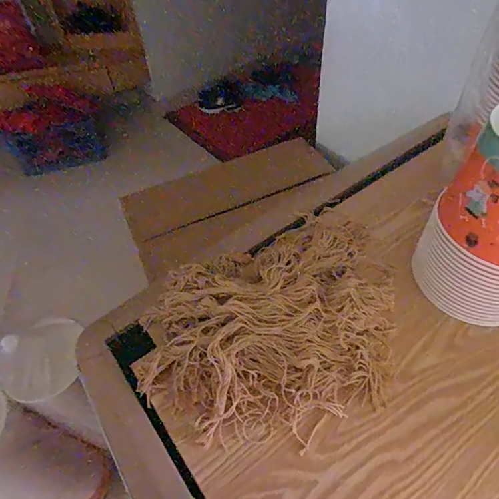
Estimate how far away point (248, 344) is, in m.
0.48
